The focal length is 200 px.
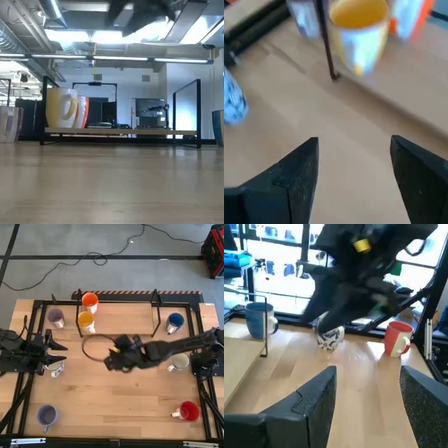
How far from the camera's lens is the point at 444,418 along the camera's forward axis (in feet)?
0.204

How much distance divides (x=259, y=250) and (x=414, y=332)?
3016 millimetres

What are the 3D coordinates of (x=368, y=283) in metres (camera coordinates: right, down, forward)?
(0.043, -0.069, 0.264)

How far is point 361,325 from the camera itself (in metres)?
0.826

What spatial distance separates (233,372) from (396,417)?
38.3 centimetres

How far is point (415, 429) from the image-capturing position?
84mm

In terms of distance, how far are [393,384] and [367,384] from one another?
0.078 meters

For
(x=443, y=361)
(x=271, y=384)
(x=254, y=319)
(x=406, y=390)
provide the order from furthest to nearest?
(x=443, y=361), (x=254, y=319), (x=271, y=384), (x=406, y=390)

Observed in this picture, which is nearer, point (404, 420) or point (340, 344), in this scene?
point (404, 420)

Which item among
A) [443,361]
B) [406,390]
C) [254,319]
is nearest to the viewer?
[406,390]

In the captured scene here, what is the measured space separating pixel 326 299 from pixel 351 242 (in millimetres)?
95

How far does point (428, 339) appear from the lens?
0.729 metres

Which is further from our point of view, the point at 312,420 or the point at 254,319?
the point at 254,319

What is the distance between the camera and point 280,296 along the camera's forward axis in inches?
126.16

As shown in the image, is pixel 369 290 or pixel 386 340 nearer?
pixel 369 290

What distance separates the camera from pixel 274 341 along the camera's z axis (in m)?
0.680

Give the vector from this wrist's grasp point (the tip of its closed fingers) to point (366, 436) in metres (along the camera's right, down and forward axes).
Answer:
(0.046, 0.184, 0.294)

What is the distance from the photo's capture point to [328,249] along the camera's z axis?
27.8 cm

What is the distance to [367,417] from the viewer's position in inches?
17.50

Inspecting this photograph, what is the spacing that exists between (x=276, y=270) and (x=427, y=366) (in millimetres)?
3085

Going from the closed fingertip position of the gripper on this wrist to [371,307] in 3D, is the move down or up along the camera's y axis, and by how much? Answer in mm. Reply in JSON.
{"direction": "up", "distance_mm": 61}

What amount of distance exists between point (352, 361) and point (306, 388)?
1.854 ft

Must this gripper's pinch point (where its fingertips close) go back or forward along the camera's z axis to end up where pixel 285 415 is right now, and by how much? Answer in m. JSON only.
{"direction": "back", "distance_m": 0.051}

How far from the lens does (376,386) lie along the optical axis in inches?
21.38

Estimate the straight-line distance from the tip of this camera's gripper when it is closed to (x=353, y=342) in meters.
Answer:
0.639

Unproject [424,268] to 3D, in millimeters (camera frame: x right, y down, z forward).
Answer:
(1560, -1194, 3464)

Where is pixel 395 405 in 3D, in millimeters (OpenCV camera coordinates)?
(149, 172, 488)
